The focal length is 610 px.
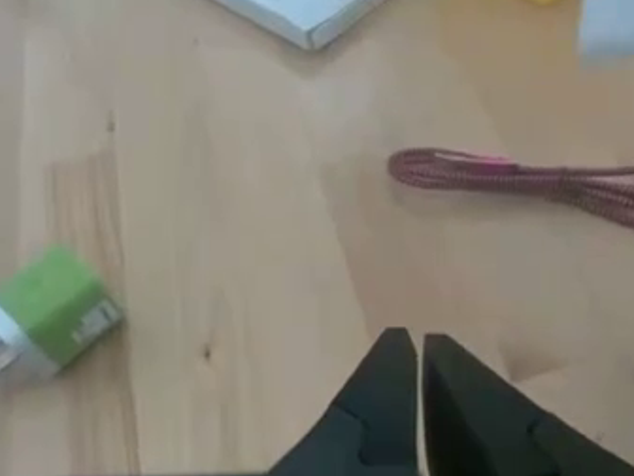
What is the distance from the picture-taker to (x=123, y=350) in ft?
0.802

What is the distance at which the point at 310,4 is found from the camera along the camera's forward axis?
0.351 m

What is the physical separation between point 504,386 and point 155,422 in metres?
0.173

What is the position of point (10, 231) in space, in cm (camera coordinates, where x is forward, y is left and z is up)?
(28.8, 13.7, 0.2)

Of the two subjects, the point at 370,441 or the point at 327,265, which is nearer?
the point at 370,441

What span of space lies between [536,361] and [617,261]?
6.2 centimetres

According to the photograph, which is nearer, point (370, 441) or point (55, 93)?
point (370, 441)

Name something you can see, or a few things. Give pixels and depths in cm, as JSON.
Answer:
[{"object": "green block", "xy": [51, 308], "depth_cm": 22.6}]

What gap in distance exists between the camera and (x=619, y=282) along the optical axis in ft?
0.790

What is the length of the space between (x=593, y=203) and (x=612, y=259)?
0.030 metres

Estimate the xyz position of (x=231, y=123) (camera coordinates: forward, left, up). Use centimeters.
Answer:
(31.9, 4.2, 5.7)

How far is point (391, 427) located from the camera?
6.9 cm

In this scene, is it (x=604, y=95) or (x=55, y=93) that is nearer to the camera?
(x=604, y=95)

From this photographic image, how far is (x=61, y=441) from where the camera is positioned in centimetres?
22.4

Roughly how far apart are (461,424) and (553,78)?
28.6cm

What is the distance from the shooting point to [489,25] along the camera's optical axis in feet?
1.154

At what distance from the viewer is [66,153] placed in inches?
12.44

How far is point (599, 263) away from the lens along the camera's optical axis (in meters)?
0.247
